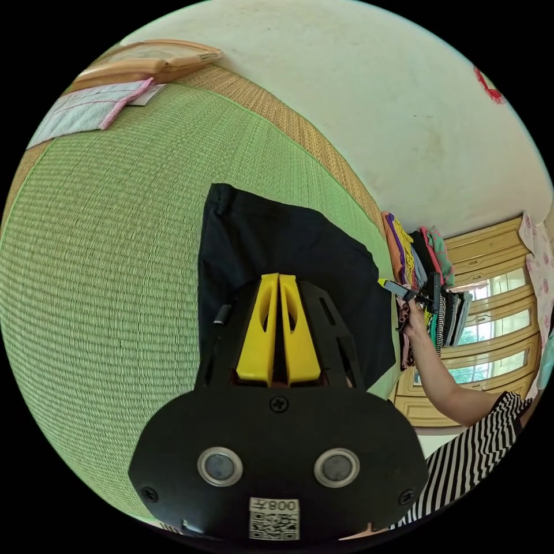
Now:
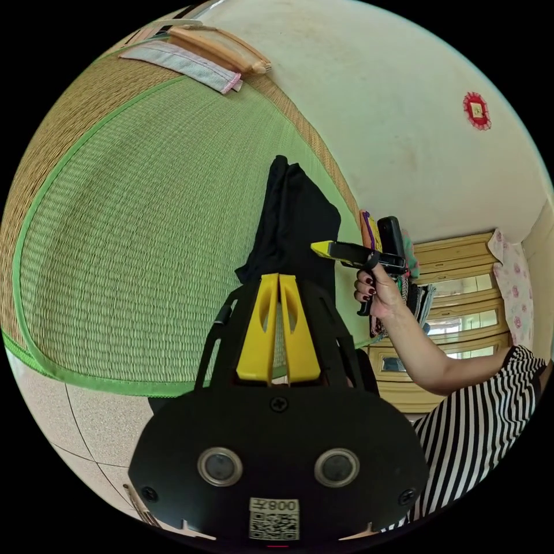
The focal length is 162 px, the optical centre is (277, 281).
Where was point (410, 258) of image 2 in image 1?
[444, 263]
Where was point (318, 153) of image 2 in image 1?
[318, 154]
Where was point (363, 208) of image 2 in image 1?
[385, 209]
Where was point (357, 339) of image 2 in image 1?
[382, 392]
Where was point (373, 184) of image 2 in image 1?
[394, 179]
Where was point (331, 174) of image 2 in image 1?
[341, 179]
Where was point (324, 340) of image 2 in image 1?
on the gripper
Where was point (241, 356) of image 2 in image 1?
on the gripper
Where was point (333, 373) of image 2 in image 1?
on the gripper
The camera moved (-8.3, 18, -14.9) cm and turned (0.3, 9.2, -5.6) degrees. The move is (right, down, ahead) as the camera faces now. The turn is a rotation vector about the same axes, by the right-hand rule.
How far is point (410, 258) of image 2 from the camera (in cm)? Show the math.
Same point in image 1: (444, 263)
Lens distortion: too large to triangulate
Depth ≈ 109.3 cm
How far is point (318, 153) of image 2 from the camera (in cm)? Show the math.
Same point in image 1: (318, 154)
Lens distortion: too large to triangulate
Depth ≈ 55.6 cm
